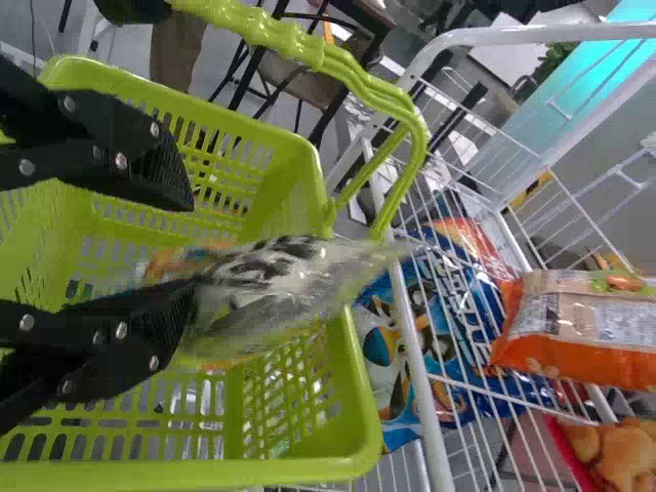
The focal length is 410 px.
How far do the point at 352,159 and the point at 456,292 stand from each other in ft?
0.724

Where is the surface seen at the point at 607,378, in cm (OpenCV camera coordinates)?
(20.9, 10.3, 30.4)

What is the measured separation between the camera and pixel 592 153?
5.831 feet

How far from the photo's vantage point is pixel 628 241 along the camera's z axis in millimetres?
1529

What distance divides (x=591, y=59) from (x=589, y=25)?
1.686 meters

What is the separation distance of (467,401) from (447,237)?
209mm

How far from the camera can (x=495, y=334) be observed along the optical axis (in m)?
0.459

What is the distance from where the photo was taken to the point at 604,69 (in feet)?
5.582

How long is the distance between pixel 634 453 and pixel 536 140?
6.464 feet

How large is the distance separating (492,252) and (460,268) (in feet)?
0.212

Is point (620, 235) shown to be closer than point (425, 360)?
No

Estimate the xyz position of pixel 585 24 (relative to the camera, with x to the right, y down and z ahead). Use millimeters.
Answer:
(282, -246, 446)

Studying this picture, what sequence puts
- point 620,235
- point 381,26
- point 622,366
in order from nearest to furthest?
1. point 622,366
2. point 381,26
3. point 620,235

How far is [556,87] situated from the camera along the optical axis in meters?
1.916

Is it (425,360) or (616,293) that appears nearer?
(616,293)

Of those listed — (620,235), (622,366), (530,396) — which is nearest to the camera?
(622,366)

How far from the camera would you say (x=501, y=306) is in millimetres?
483

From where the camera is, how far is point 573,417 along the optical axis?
1.183ft

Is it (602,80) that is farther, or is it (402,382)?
(602,80)

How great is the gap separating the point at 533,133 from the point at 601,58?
0.401 metres

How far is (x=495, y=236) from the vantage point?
58.0 cm

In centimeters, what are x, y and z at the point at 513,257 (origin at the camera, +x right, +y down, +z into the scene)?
(24.8, 1.9, 55.3)

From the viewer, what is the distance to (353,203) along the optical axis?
230.8 centimetres
